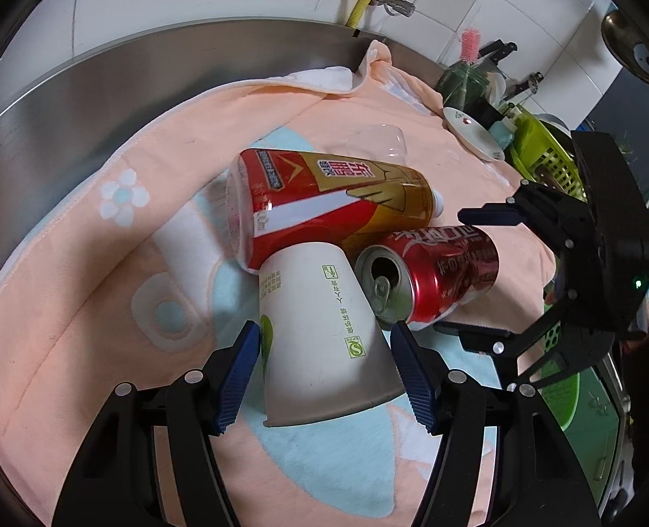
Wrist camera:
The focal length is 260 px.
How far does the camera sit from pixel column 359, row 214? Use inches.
It's 5.7in away.
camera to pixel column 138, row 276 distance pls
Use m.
It's roughly 0.137m from the lens.
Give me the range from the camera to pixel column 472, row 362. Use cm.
The camera is 19.0cm from pixel column 472, row 362.
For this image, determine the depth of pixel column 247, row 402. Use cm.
12.7cm, roughly.
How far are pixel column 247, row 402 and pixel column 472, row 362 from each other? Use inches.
It comes to 7.3in.
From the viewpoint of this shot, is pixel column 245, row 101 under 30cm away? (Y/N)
Y
